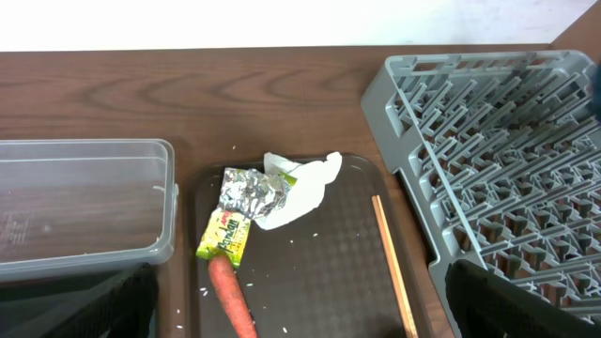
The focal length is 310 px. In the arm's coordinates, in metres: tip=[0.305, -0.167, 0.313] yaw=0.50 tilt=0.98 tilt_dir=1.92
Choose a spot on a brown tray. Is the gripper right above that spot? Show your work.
Brown tray: at (320, 294)
Going straight down, the gripper lands at: (242, 321)
Gap right in the image ≈ 0.097 m
Gap up in the image ≈ 0.034 m
Image right, in the arm's axes = (cos(yaw), sin(yaw)) = (cos(0.50), sin(0.50)) = (0.878, 0.479)
Image up, in the arm's axes = (-sin(yaw), cos(yaw)) = (-0.479, 0.878)
Move = gap right × image right + gap up × image up = 0.097 × (0.878, 0.479) + 0.034 × (-0.479, 0.878) = (0.069, 0.076) m
Goal = tip + move = (0.305, -0.167) + (0.069, 0.076) = (0.374, -0.091) m
Distance to move = √(0.069² + 0.076²) = 0.103 m
Lined up (within 0.02 m)? 0.103 ≥ 0.02, so no
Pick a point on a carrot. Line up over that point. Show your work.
Carrot: at (222, 275)
Going straight down, the gripper lands at: (242, 321)
Gap right in the image ≈ -0.030 m
Gap up in the image ≈ 0.048 m
Image right, in the arm's axes = (cos(yaw), sin(yaw)) = (cos(0.50), sin(0.50)) = (0.878, 0.479)
Image up, in the arm's axes = (-sin(yaw), cos(yaw)) = (-0.479, 0.878)
Move = gap right × image right + gap up × image up = -0.030 × (0.878, 0.479) + 0.048 × (-0.479, 0.878) = (-0.049, 0.028) m
Goal = tip + move = (0.305, -0.167) + (-0.049, 0.028) = (0.256, -0.139) m
Distance to move = √((-0.049)² + 0.028²) = 0.056 m
Lined up already (within 0.02 m)? 0.056 ≥ 0.02, so no
